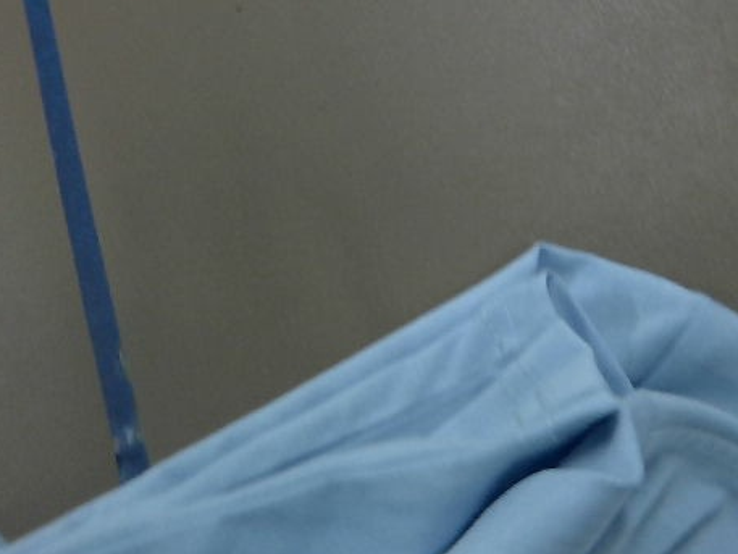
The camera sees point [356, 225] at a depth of 0.228 meters.
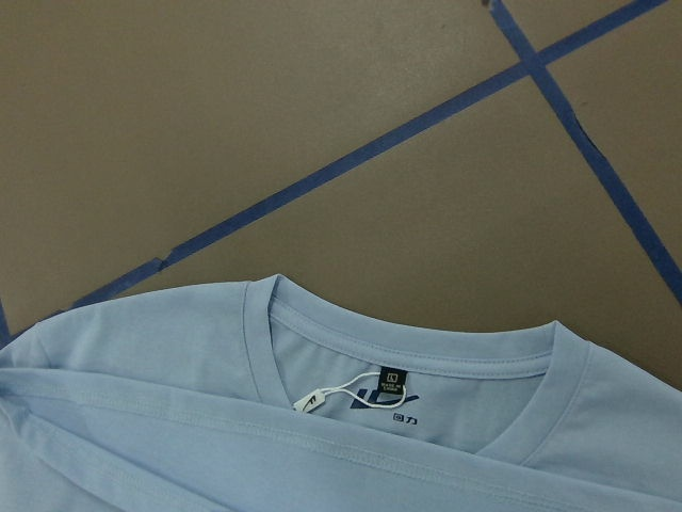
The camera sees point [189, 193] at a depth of 0.330 meters.
